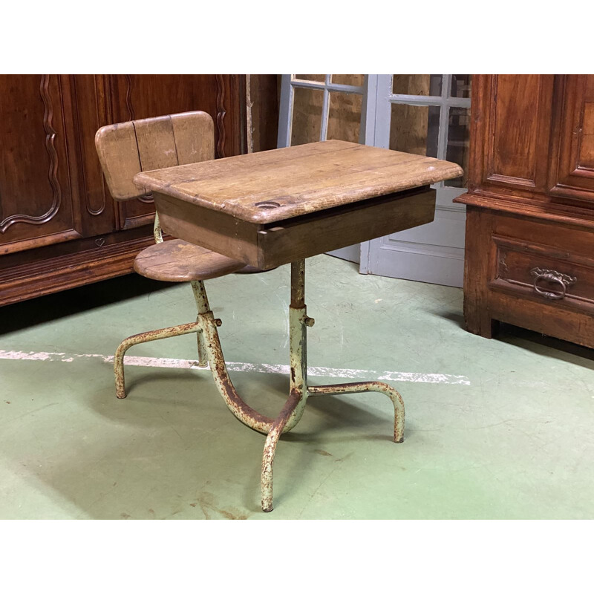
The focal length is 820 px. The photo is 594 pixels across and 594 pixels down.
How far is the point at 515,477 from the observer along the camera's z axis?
2.42 metres

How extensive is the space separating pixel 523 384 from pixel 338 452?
0.82 metres

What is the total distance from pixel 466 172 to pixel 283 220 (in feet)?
6.34

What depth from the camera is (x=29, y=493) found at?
237 centimetres

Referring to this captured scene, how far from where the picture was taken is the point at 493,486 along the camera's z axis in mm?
2379

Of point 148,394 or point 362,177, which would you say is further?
point 148,394

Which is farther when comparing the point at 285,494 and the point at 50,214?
the point at 50,214

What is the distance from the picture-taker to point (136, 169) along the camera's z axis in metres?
2.77

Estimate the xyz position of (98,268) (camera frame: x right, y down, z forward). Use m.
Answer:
(-0.86, -0.12, 3.54)

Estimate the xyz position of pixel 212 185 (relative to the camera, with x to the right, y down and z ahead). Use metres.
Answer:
(-0.23, -0.31, 2.23)

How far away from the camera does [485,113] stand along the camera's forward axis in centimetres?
311

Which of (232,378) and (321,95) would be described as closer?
(232,378)

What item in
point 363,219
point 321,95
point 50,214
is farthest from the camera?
point 321,95

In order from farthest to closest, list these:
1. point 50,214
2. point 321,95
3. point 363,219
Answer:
1. point 321,95
2. point 50,214
3. point 363,219

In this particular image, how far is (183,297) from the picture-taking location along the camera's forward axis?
3.82 meters

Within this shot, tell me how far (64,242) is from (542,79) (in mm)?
2016

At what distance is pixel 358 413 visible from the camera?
2.79m

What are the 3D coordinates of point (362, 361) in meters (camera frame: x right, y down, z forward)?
(0.25, 0.25, 3.15)

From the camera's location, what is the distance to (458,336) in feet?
11.1

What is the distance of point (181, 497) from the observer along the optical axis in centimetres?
234

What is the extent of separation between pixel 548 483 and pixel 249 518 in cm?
88

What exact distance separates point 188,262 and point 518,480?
1.24 metres

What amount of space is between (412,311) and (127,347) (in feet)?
4.39
